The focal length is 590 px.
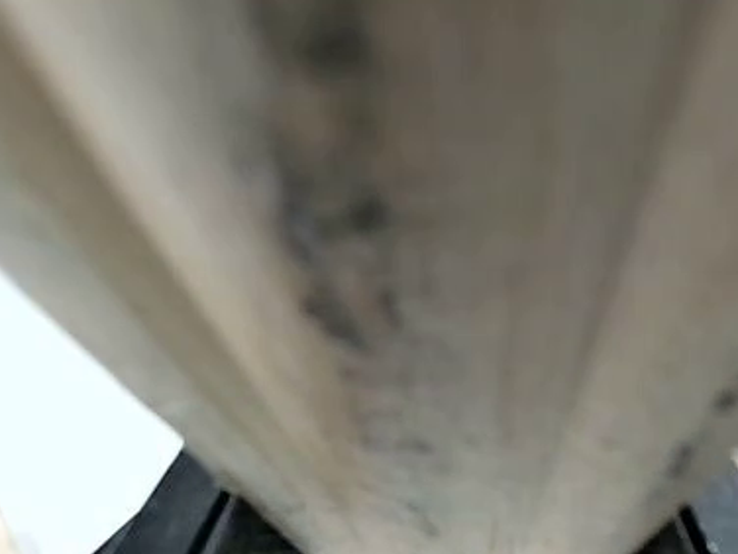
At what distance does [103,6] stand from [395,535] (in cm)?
5.2

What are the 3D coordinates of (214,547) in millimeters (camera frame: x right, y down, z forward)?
(-16, 28, 61)

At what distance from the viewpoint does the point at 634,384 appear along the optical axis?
0.138 feet

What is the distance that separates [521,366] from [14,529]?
20.1 cm

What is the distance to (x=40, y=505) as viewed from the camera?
19.8 cm

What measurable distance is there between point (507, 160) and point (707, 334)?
1.9 cm

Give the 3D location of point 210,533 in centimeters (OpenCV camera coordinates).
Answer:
(-1.7, 2.7, 6.2)

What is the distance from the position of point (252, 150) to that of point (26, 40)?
0.013m

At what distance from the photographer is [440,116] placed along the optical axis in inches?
1.33

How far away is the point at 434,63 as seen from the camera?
33 millimetres

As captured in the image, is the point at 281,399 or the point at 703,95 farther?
the point at 281,399

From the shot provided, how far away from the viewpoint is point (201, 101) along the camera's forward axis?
1.44 inches

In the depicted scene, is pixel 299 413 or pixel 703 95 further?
pixel 299 413

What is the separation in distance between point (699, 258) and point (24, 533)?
21.3cm

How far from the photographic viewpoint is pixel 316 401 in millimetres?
50

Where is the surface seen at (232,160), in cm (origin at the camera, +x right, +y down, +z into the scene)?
(-0.8, -0.6, 3.8)

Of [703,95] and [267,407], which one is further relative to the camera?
[267,407]

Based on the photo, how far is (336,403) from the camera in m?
0.049

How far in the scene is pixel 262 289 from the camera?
44 mm

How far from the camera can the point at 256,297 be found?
0.044 m
